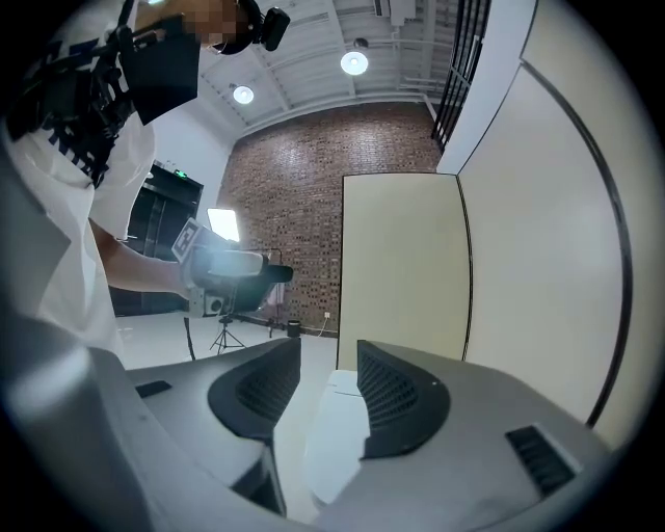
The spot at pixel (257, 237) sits 10.1 feet from the camera.
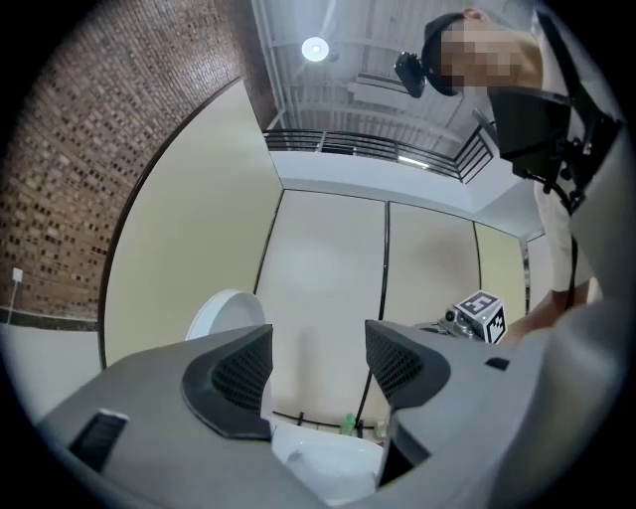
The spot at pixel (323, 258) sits 3.4 feet from the camera.
